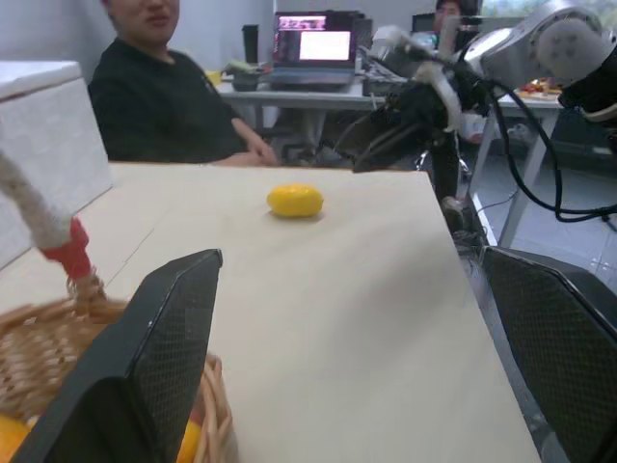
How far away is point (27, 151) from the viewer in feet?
1.620

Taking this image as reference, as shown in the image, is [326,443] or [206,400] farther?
[326,443]

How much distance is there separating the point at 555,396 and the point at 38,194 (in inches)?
8.52

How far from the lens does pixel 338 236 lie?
50.3cm

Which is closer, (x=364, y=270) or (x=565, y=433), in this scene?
(x=565, y=433)

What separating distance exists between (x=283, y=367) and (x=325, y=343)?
4.5cm

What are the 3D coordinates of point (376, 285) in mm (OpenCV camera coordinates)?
(78, 57, 414)

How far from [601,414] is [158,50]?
1.173 meters

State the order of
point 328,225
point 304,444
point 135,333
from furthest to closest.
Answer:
point 328,225, point 304,444, point 135,333

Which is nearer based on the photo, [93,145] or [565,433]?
[565,433]

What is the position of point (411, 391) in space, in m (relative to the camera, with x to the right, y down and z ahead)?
(0.085, 0.127, 0.302)

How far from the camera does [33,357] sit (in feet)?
0.820

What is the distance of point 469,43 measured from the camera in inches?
14.68

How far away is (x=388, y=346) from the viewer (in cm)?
34.1

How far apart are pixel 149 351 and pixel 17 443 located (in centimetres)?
21.1

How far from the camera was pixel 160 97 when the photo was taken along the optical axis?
95.2 centimetres

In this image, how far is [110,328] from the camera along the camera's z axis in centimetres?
6.3

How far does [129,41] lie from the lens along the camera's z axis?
3.227 feet

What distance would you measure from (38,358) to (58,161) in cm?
39.2

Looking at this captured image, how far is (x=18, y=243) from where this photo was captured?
18.95 inches

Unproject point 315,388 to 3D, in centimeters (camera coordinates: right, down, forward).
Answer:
(0.9, 12.6, 30.6)

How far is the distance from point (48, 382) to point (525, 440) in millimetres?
337

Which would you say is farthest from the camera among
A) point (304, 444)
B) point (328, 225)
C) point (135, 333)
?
point (328, 225)
